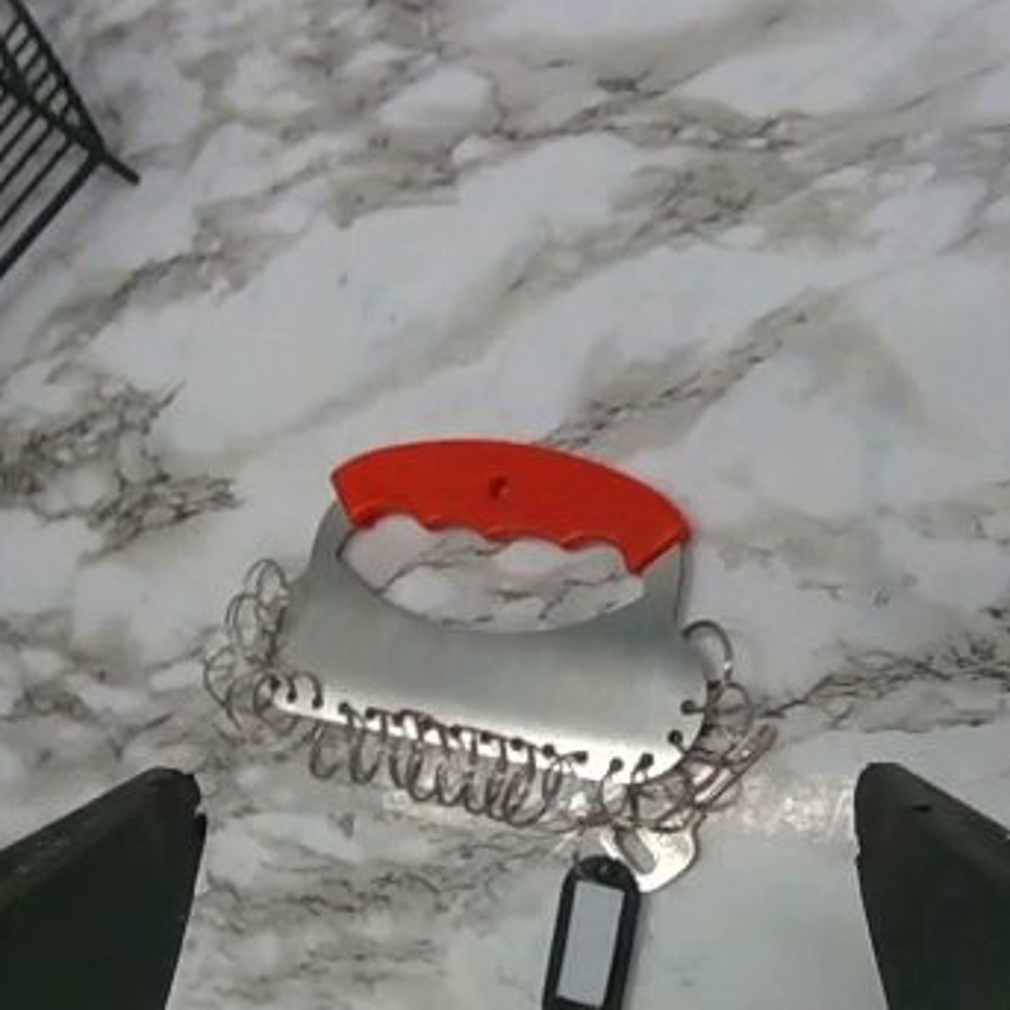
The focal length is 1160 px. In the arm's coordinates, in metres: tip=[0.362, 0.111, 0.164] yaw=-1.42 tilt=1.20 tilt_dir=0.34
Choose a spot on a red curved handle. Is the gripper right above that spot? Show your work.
Red curved handle: pixel (490, 487)
Spot straight below the gripper: (813, 874)
Gap right in the image: about -0.084 m
Gap up in the image: about 0.114 m
Image right, in the arm's axes = (cos(yaw), sin(yaw)) = (cos(-1.42), sin(-1.42)) = (0.150, -0.989)
Image up, in the arm's axes = (-sin(yaw), cos(yaw)) = (0.989, 0.150)
Move = gap right * image right + gap up * image up = -0.084 * (0.150, -0.989) + 0.114 * (0.989, 0.150) = (0.100, 0.100) m
Goal = tip + move = (0.362, 0.111) + (0.100, 0.100) = (0.462, 0.211) m
Distance to move = sqrt(0.100^2 + 0.100^2) = 0.141 m
Lined up (within 0.02 m)? 0.141 >= 0.02, so no
